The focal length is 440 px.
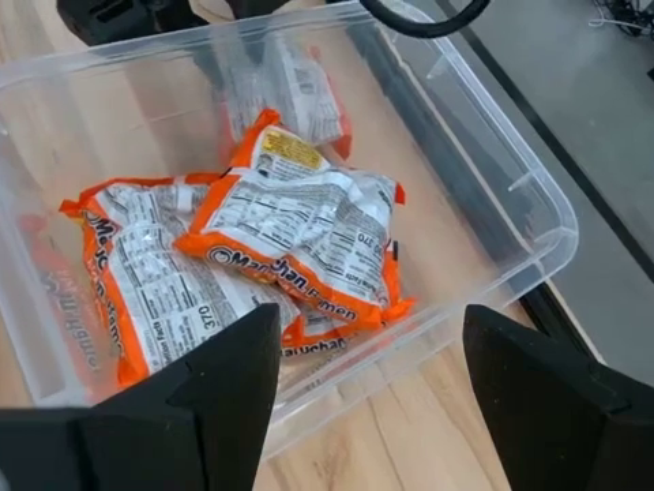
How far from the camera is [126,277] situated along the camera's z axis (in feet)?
0.716

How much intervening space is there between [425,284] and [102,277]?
0.795ft

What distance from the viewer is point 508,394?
84 millimetres

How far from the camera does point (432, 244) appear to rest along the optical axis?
38.7cm

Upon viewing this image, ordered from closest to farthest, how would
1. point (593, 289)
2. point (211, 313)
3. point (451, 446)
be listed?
point (211, 313)
point (451, 446)
point (593, 289)

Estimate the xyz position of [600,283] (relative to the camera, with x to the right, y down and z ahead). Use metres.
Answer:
(1.032, 0.142, 1.674)

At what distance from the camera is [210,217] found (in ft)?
0.787

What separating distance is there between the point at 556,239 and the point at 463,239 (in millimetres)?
155

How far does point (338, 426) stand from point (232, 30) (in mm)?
255

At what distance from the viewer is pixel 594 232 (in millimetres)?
1785

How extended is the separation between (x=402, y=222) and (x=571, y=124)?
2073 millimetres

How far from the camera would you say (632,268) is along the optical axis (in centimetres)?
174.6

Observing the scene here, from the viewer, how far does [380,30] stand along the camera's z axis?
0.991 ft

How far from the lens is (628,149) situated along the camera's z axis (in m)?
2.088

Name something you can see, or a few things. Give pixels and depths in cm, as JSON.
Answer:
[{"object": "tub", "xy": [532, 205], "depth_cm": 25.2}]

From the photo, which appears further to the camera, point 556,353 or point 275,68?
point 275,68

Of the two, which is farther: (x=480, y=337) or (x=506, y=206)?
(x=506, y=206)

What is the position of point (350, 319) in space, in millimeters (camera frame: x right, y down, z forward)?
(14, 44, 267)
